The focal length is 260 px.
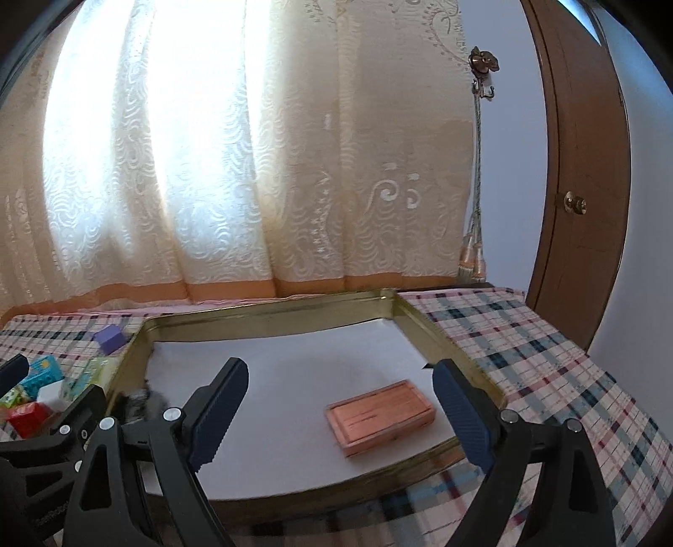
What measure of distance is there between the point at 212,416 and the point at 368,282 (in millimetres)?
345

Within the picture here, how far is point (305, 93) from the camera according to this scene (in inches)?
10.06

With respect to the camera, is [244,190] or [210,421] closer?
[210,421]

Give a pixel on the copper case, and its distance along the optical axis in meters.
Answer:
(380, 416), 0.165 meters

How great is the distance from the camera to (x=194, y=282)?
35.0 cm

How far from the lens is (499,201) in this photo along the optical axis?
1.435ft

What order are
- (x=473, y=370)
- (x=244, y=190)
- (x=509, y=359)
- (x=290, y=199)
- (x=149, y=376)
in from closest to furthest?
(x=473, y=370) → (x=149, y=376) → (x=509, y=359) → (x=244, y=190) → (x=290, y=199)

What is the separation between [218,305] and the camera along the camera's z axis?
35.1cm

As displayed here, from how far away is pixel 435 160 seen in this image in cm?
32.0

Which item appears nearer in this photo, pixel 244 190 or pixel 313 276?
pixel 244 190

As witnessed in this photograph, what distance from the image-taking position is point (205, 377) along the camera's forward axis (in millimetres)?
214

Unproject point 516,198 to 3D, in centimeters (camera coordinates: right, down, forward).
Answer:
(39.0, -20.1, 44.6)

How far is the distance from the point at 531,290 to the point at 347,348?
616mm

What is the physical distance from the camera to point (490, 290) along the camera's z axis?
1.355 ft

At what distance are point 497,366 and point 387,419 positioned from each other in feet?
0.525

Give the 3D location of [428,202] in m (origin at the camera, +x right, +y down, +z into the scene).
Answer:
(0.132, -0.130, 0.351)

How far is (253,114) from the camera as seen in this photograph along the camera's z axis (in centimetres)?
26.4

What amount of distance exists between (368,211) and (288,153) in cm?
13.4
